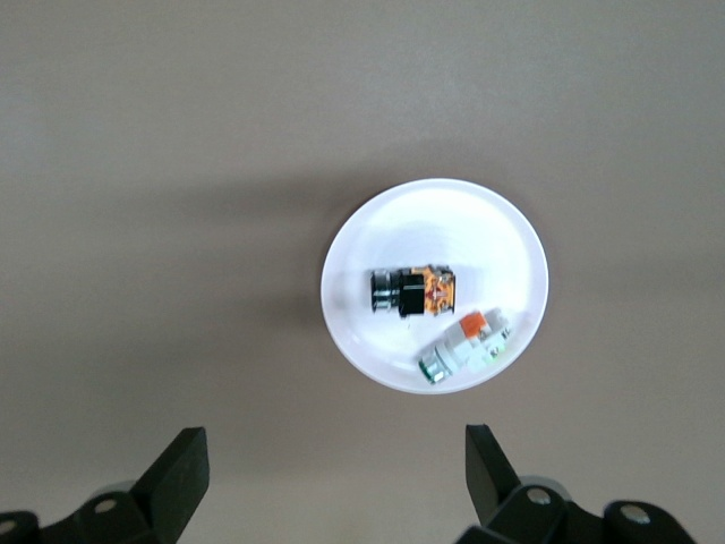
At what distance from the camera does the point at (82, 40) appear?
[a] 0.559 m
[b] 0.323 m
[b] 0.323 m

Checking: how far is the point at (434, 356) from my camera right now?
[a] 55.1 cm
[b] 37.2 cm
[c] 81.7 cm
[b] 37.2 cm

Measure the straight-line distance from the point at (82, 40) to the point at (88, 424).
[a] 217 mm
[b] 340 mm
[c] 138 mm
[b] 340 mm

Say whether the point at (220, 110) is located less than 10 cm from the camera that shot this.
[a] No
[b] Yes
[a] No

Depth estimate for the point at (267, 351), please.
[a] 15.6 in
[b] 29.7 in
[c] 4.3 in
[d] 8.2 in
[a] 15.6 in

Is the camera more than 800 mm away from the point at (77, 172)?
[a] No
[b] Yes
[a] No

